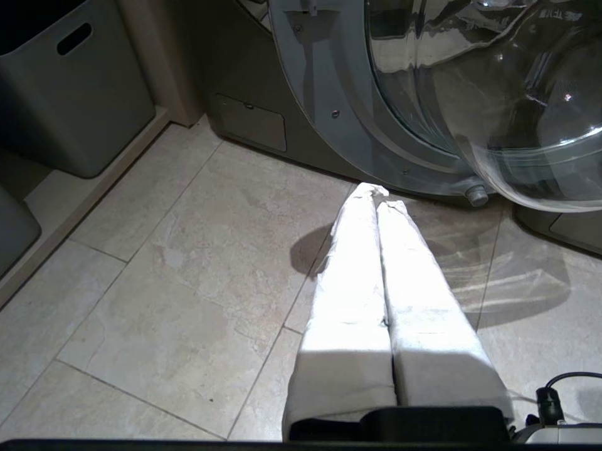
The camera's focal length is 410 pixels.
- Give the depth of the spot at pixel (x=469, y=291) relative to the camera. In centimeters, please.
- 76.7 centimetres
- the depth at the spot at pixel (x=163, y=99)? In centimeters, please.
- 95.3 centimetres
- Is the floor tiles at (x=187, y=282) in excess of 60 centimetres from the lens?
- yes
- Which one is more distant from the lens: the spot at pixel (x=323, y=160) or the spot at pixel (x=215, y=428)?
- the spot at pixel (x=323, y=160)
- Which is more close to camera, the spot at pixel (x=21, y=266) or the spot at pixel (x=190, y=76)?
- the spot at pixel (x=21, y=266)
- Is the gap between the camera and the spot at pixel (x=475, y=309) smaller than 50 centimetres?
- no
